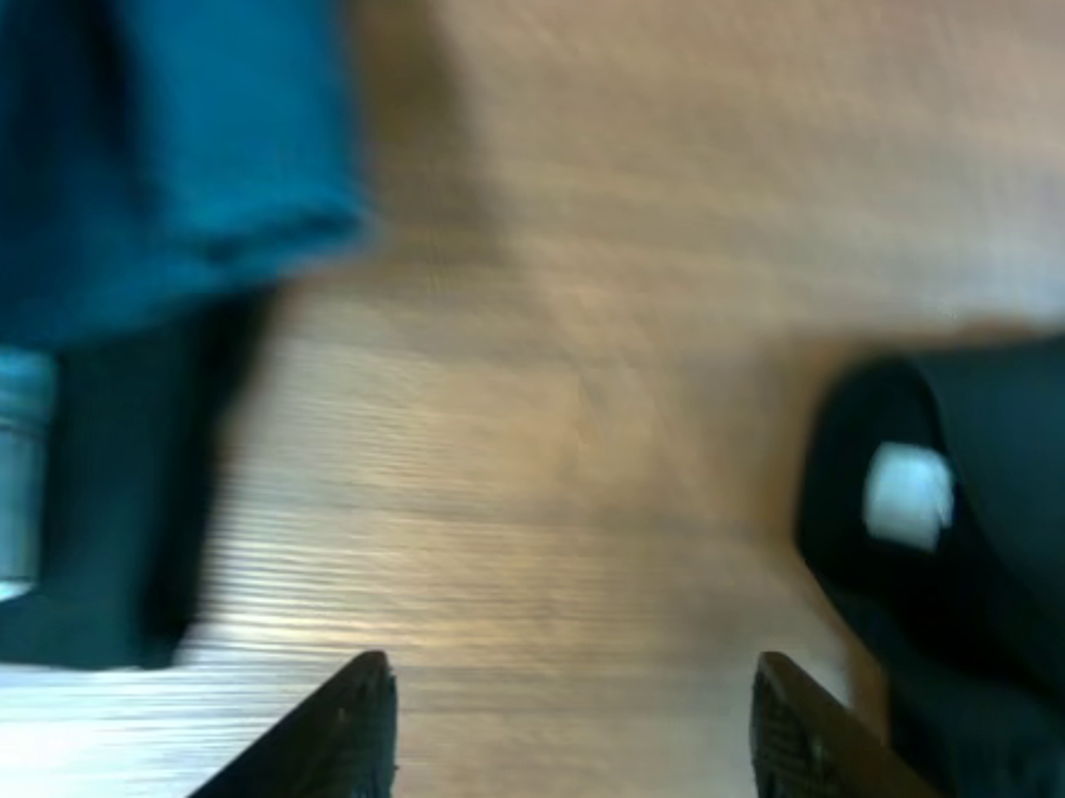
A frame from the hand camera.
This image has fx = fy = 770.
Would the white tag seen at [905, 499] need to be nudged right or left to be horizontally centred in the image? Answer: left
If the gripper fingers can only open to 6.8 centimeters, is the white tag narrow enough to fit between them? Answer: yes
